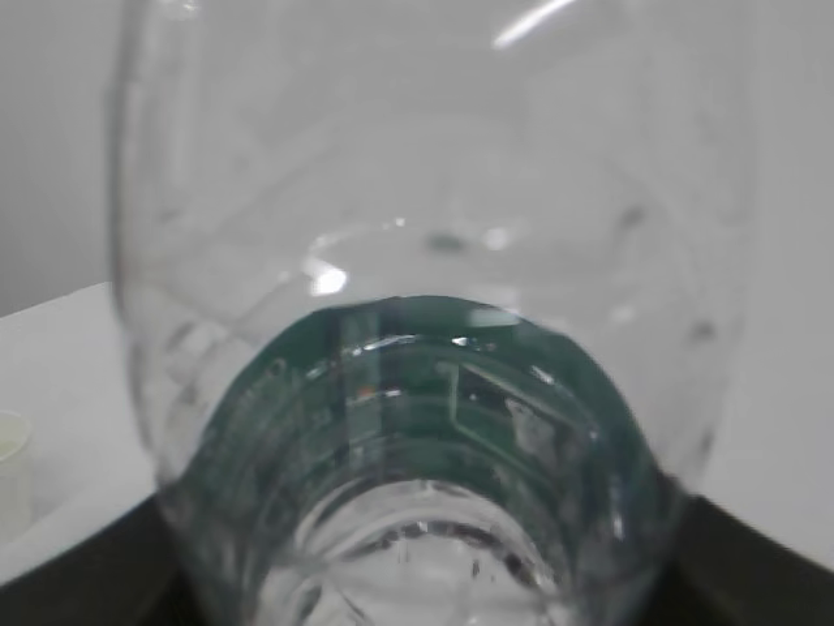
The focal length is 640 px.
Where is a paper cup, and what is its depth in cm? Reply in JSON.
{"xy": [16, 429], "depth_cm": 52.7}
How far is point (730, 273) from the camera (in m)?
0.449
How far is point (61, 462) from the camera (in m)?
0.588
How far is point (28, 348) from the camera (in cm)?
74.2
